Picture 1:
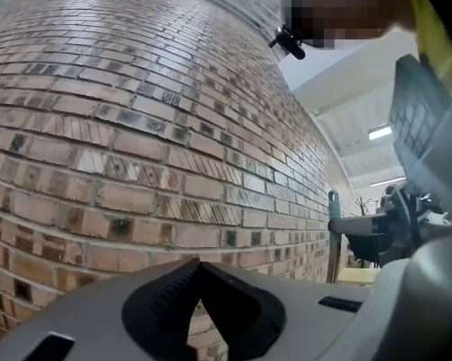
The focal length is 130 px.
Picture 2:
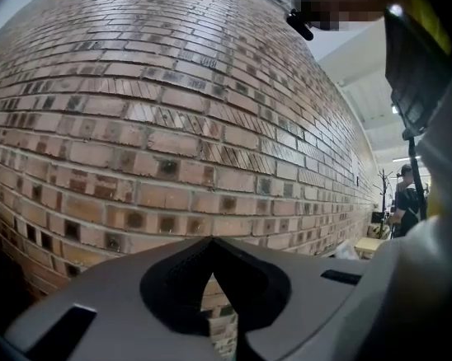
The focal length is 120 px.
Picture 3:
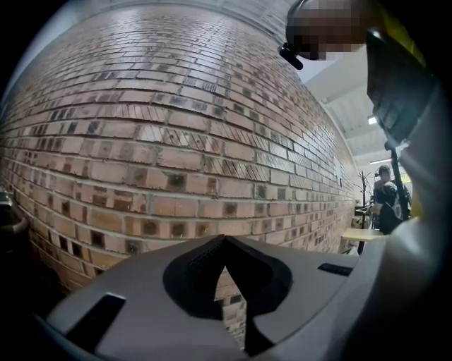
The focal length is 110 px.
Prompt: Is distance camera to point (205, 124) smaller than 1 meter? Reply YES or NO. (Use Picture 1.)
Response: YES

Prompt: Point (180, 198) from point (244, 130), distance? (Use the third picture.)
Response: Roughly 0.304 meters

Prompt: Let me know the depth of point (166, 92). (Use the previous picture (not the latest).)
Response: Roughly 0.249 meters

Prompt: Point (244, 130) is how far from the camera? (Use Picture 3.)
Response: Roughly 0.358 meters

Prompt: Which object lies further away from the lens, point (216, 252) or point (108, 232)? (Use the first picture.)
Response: Point (216, 252)

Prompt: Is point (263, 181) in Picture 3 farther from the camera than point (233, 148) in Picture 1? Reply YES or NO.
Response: NO

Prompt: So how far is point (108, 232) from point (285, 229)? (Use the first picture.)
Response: Roughly 0.590 meters

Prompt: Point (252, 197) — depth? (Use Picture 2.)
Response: Roughly 0.345 meters

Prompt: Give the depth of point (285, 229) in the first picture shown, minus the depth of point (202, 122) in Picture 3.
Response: 0.234 meters

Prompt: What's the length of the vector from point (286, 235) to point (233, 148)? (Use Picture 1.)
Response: Roughly 0.412 meters

